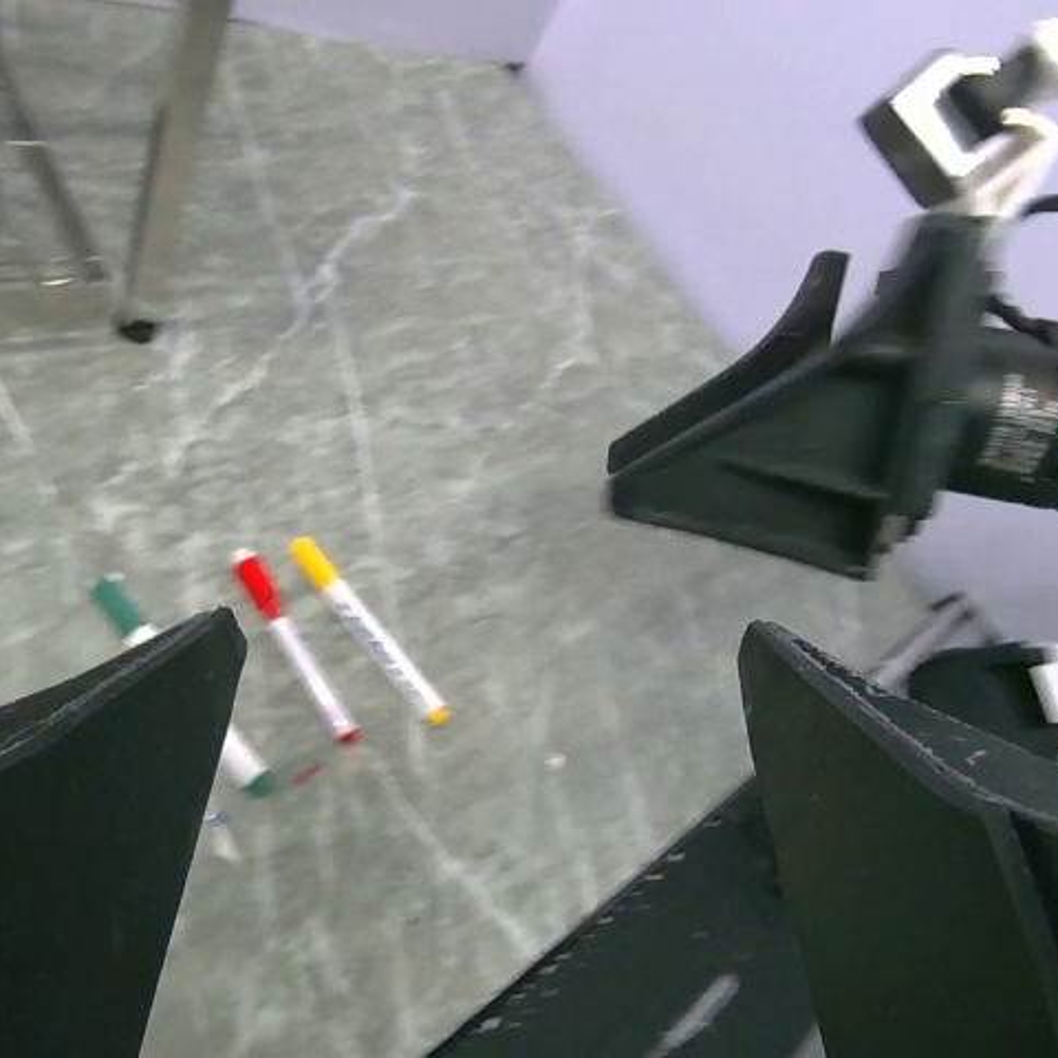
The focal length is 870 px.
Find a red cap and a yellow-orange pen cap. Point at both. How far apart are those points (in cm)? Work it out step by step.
Red cap: at (250, 567), depth ≈ 43.2 cm
Yellow-orange pen cap: at (309, 556), depth ≈ 46.1 cm
Gap in the image plane ≈ 2.3 cm
Depth gap = 46.1 − 43.2 = 2.9 cm
Distance = √(gap in the image plane² + depth gap²) = √(2.3² + 2.9²) = 3.7 cm
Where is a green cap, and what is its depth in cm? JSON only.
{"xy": [109, 594], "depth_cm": 39.6}
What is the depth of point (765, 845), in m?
0.51
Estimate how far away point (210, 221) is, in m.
0.57
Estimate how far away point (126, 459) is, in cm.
44.3
